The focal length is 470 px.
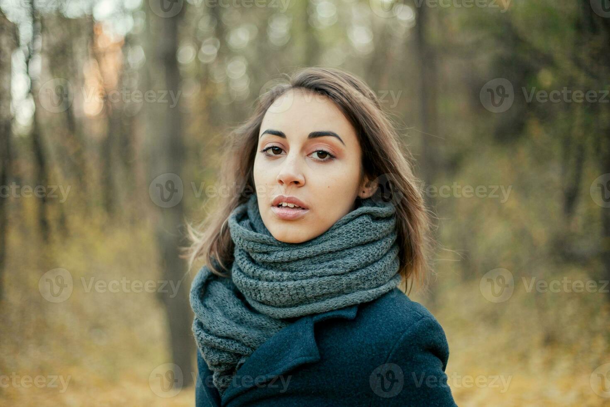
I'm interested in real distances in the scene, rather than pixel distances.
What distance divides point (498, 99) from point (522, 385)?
521 centimetres

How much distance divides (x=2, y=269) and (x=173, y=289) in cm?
216

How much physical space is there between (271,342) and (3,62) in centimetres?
458

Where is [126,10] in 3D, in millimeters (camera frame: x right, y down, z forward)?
(-2111, -2288, 5578)

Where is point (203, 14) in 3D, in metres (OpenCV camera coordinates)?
(-1.34, -2.49, 6.23)

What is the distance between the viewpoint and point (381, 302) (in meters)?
1.71

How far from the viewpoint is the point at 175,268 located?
5582mm

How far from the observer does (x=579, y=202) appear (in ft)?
23.8

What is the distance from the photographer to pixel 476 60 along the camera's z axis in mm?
8391

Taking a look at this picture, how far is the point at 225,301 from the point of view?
187cm

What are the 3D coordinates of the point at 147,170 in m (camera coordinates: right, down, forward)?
(-2.04, -0.43, 6.12)

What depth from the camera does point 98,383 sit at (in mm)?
6289

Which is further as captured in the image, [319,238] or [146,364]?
[146,364]

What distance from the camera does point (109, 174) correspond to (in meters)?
6.86

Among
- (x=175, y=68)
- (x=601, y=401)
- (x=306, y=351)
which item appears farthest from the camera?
(x=175, y=68)

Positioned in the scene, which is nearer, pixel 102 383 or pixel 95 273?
pixel 102 383

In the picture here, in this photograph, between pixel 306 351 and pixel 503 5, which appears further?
pixel 503 5

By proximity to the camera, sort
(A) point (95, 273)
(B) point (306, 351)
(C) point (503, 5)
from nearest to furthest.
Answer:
(B) point (306, 351) < (C) point (503, 5) < (A) point (95, 273)

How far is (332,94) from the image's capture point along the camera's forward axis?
1.83 m

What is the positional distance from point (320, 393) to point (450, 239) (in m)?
8.54

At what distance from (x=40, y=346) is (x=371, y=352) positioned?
23.6 feet

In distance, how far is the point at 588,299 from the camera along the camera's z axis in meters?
7.33

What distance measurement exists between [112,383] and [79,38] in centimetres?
442
